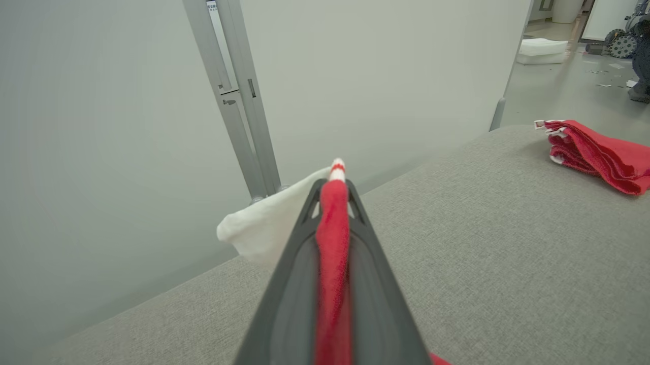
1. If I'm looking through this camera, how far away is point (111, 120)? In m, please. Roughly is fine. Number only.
0.39
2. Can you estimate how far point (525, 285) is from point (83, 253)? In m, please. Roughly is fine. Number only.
0.69
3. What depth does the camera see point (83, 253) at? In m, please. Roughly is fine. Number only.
0.45
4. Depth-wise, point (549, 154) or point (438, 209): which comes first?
point (438, 209)
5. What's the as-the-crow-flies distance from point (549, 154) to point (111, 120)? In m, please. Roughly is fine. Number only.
0.75
